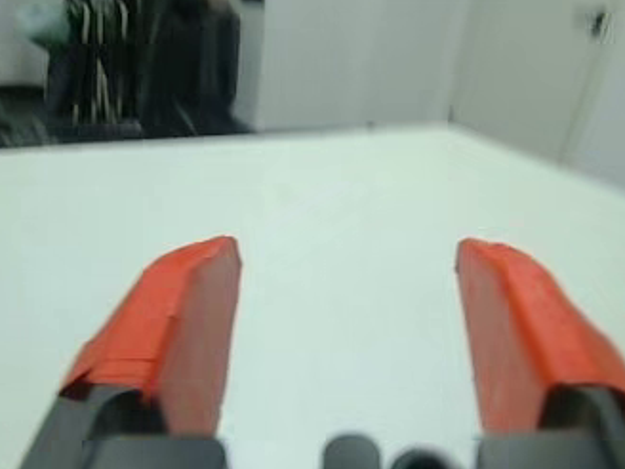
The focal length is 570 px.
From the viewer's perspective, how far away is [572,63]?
259.5cm

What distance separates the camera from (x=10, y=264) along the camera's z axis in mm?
461

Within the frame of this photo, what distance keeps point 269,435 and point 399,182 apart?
0.566 metres

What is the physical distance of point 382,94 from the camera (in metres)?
3.045

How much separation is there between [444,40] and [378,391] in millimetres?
3007

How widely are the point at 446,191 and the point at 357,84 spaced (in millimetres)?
2261

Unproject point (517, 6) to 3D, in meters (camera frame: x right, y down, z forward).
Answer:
(0.974, -1.070, 2.818)

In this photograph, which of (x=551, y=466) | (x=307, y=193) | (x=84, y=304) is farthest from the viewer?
(x=307, y=193)

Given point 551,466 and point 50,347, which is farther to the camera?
point 50,347

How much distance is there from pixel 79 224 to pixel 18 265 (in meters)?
0.097

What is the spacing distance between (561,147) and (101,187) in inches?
97.50

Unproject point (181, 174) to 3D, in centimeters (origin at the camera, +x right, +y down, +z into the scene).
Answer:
(-16.0, -7.2, 73.3)

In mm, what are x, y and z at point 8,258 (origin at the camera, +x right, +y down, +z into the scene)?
(-238, 20, 469)

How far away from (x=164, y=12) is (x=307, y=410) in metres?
1.834

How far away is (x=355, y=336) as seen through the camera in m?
0.405

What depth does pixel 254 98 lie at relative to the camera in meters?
2.774

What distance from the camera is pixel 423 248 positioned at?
580 mm

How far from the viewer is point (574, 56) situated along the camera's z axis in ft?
8.478

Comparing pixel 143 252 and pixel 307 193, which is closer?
pixel 143 252

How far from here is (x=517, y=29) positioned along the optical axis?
2.828 metres

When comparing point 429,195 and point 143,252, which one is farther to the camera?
point 429,195

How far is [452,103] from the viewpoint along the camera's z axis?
10.596 ft

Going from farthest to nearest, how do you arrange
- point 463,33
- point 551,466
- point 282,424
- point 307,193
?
point 463,33, point 307,193, point 282,424, point 551,466
